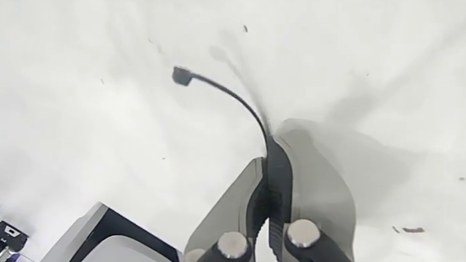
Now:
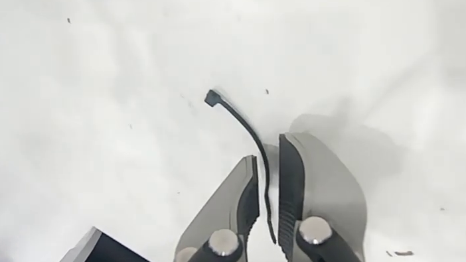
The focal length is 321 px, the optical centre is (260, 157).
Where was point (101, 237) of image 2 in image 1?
[107, 211]
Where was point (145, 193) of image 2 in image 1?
[131, 159]
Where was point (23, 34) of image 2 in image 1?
out of view
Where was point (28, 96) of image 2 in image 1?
out of view
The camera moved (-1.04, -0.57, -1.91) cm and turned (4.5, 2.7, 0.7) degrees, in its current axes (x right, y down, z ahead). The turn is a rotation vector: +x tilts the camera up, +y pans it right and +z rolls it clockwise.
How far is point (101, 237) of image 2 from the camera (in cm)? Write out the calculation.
Match in image 1: (107, 211)
Lens distortion: too large to triangulate
Depth ≈ 62.3 cm
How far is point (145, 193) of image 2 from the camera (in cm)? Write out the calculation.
Match in image 1: (131, 159)
Lens distortion: small
Corrected for the turn = (131, 159) rotated by (-4.5, -2.7, -0.7) degrees = (113, 186)
Parallax in x = 113 − 145 = -32 px
Pixels from centre = 113 − 260 = -147 px
Depth = (focal length × move right − pixels from centre × move ahead) ÷ parallax = (321 × (-1.04) − (-147) × (-1.91)) ÷ (-32) = (-333.84 − 280.77) ÷ (-32) = -614.61 ÷ (-32) = 19.2 cm
